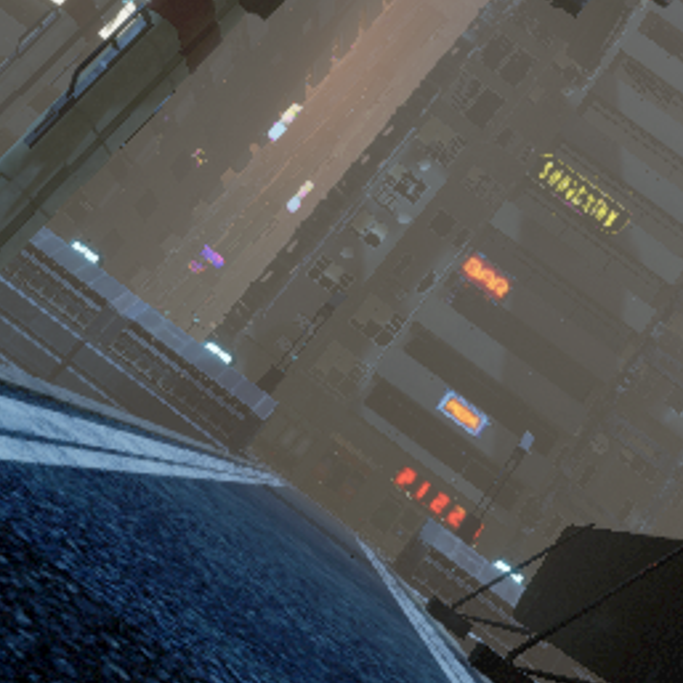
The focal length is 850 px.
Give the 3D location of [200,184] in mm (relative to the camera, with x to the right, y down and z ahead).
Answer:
(-8609, -10161, 55145)

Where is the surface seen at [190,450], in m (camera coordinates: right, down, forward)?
(-1.92, 1.40, 11.77)

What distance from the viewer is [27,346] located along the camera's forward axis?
29.0 m

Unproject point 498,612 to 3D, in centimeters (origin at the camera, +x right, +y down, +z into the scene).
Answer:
(532, 883, 2818)

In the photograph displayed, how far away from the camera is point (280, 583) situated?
5.44 m

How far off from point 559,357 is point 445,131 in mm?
12874

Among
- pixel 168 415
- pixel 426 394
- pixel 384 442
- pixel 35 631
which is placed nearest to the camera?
pixel 35 631

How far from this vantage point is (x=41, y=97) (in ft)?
145

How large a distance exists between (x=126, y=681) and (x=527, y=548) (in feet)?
133

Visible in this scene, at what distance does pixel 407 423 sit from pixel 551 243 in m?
11.0

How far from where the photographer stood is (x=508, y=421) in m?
38.7

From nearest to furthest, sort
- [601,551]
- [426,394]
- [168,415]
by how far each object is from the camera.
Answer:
[601,551] < [168,415] < [426,394]

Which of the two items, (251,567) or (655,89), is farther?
(655,89)

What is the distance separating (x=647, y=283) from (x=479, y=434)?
1125 cm

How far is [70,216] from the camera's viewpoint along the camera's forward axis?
44.4m

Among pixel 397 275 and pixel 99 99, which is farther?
pixel 397 275

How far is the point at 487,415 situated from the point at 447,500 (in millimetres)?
4886

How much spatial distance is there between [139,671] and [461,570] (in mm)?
27498

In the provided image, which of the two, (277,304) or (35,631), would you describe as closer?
(35,631)

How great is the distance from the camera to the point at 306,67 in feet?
186

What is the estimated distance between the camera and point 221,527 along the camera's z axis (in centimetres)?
602

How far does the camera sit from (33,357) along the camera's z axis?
2890 cm

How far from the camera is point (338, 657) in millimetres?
4379
